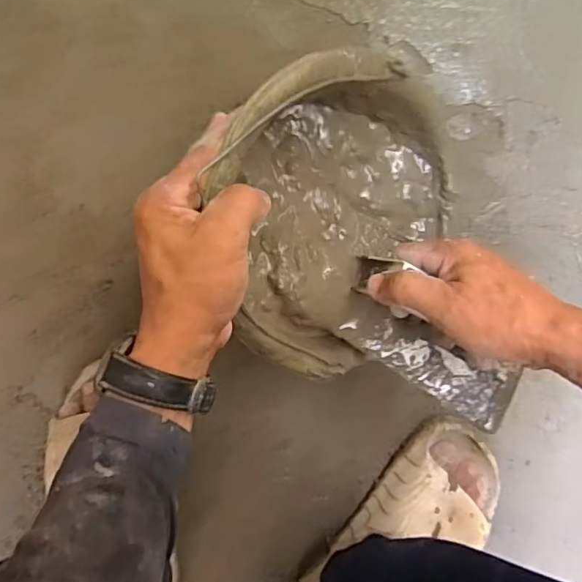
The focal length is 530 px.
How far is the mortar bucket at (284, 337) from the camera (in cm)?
43.9
